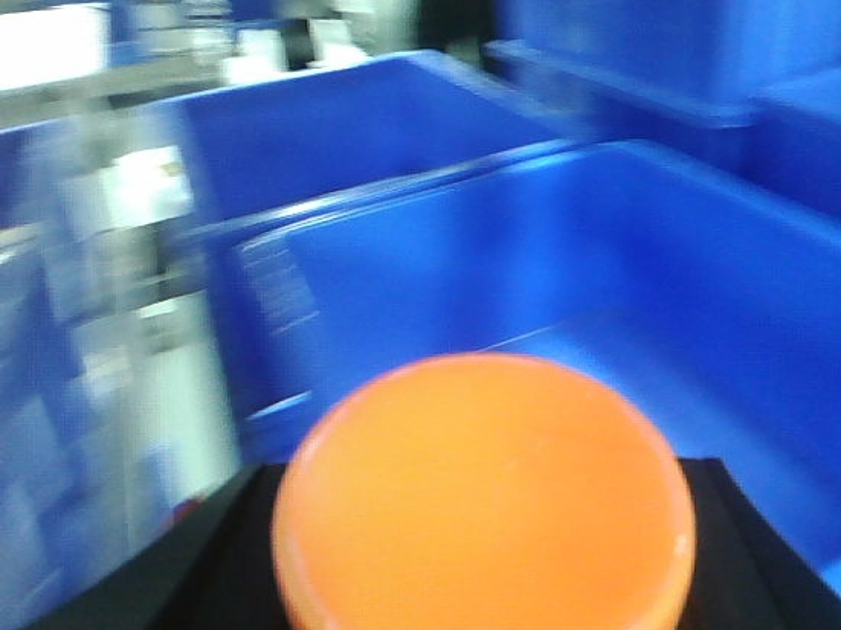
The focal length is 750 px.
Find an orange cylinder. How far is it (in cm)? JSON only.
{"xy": [481, 498], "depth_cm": 8.3}
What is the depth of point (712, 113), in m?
0.647
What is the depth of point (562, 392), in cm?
9.6
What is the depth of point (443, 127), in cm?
91.7
